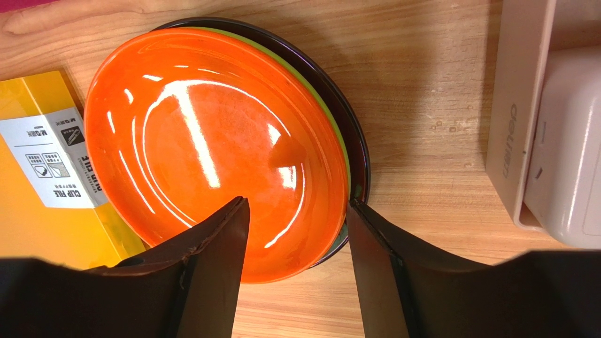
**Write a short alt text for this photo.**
Gripper over stacked plates on a wooden table

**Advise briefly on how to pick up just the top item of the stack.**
Grip its rim gently and lift it level

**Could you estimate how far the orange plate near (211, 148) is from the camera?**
0.169 m

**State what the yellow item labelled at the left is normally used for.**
holding and organising papers

